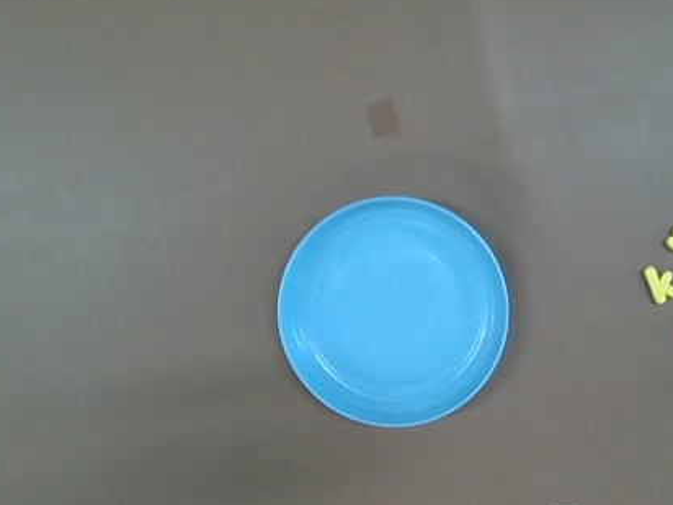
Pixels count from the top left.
Operator: The blue plate @ (396, 311) closer than 30 cm to the lens? Return a boolean.
Robot: false
Operator: Find the depth of the surface at (193, 121). (Unit: cm) Number only.
Robot: 58.2
Operator: what depth is the surface at (552, 56) at
(Unit: cm) Number only.
Robot: 53.0
Operator: How far back from the lens is the surface at (477, 17) in cm? Number only.
Robot: 53.9
Operator: what depth is the surface at (466, 309) at
(Unit: cm) Number only.
Robot: 54.0
